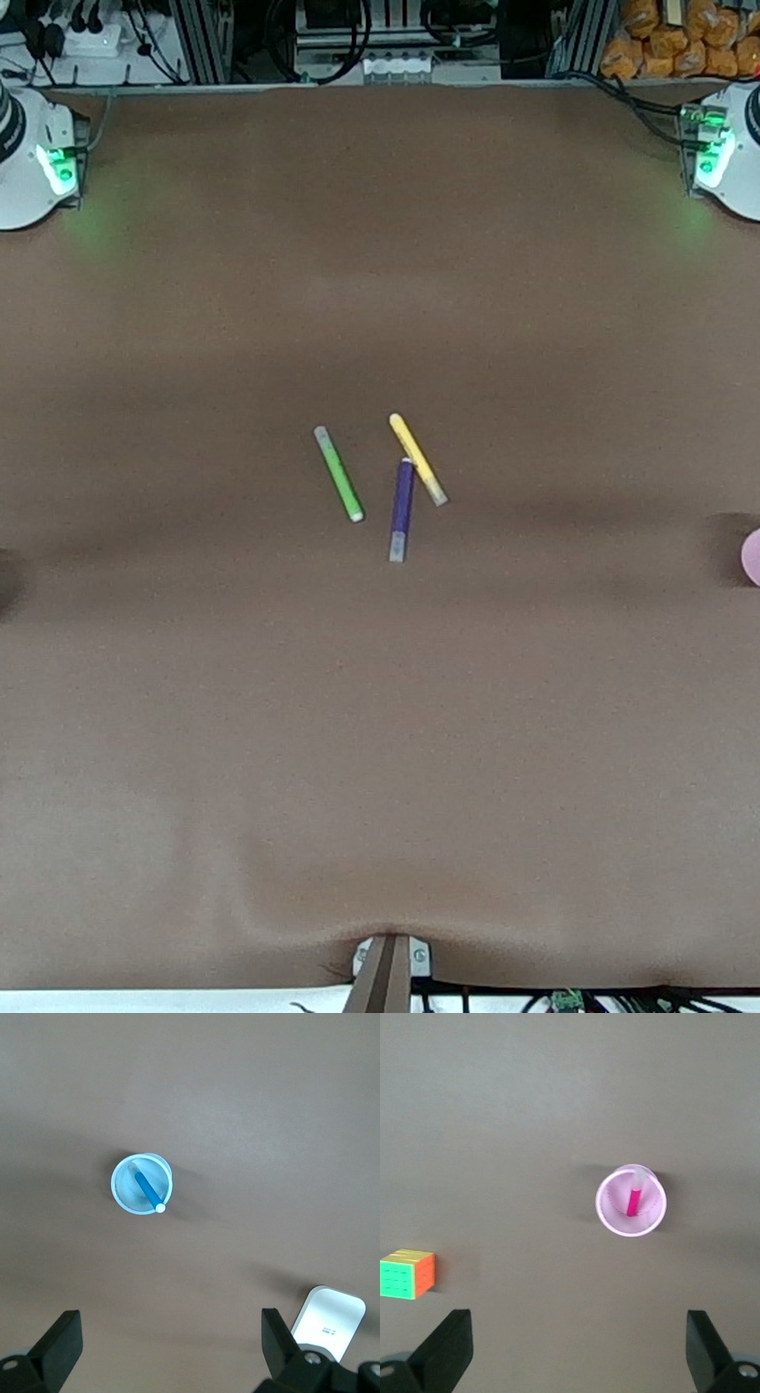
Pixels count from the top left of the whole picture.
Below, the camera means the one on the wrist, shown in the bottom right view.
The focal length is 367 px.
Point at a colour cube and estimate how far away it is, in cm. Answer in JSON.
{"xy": [406, 1274], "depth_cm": 57.2}
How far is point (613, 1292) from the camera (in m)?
0.601
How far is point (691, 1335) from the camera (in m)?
0.143
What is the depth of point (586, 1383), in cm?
63.7
